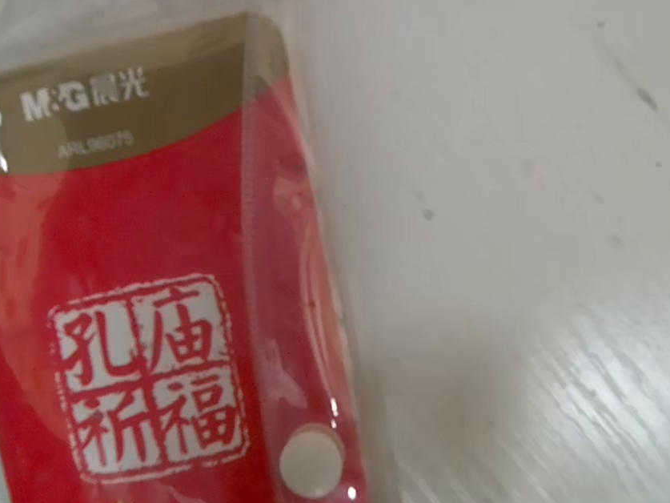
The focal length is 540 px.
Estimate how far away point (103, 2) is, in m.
0.110
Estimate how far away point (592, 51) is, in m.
0.105
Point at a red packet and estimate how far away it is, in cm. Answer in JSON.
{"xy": [118, 157], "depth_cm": 10.5}
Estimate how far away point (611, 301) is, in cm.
11.0
